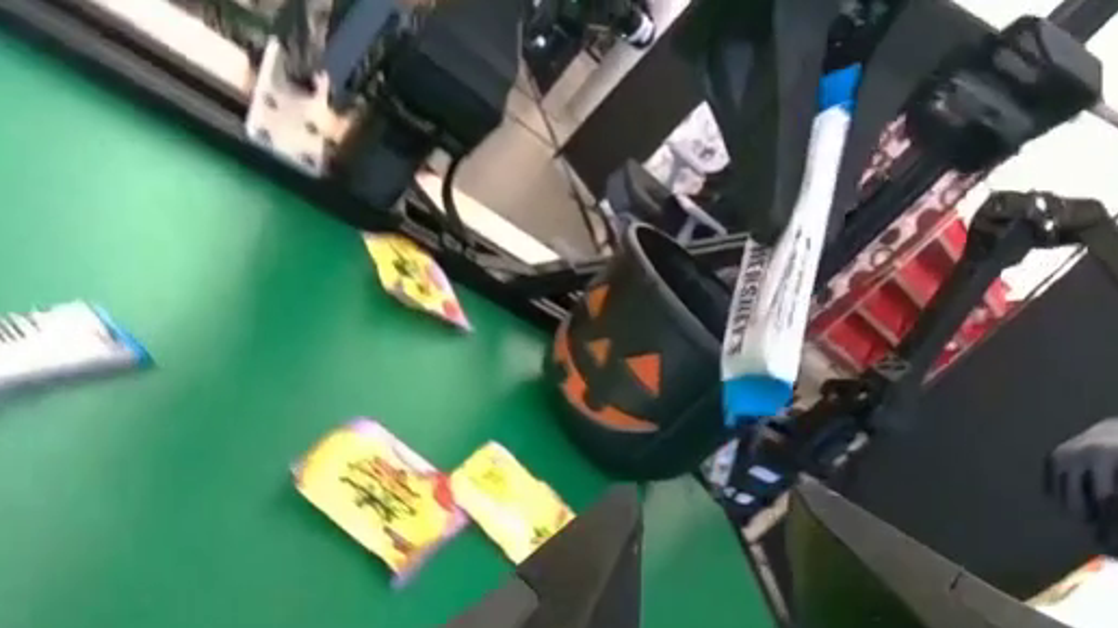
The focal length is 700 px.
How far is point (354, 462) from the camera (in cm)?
33.9
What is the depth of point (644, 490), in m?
0.55
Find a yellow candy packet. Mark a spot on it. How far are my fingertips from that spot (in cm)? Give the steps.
Where the fingertips would meet: at (724, 518), depth: about 11.0 cm
Yellow candy packet: at (362, 477), depth: about 33.7 cm
Forward = object depth - fingertip depth = 33.7 - 11.0 = 22.7 cm
Right of the fingertips: about -15.3 cm
Down from the fingertips: about 2.0 cm
Distance = sqrt(forward^2 + right^2 + down^2) = sqrt(22.7^2 + (-15.3)^2 + 2.0^2) = 27.4 cm
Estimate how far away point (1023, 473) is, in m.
2.01
